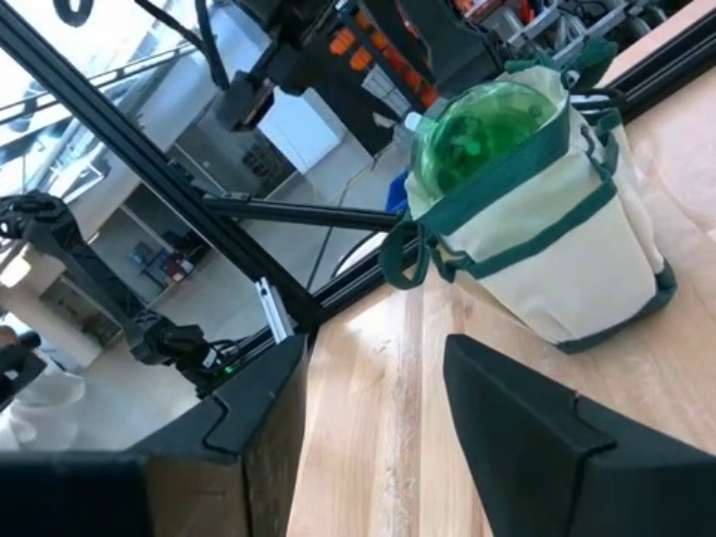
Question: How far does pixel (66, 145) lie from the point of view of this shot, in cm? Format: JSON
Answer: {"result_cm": 428.5}

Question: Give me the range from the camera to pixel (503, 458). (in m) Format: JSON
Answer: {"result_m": 0.079}

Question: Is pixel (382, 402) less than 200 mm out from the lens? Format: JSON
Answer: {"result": false}

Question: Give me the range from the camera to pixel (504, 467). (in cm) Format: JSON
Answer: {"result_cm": 7.9}

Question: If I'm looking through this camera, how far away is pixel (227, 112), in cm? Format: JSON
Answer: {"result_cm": 30.5}

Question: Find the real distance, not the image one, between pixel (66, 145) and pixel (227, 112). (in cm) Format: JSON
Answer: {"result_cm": 488.1}

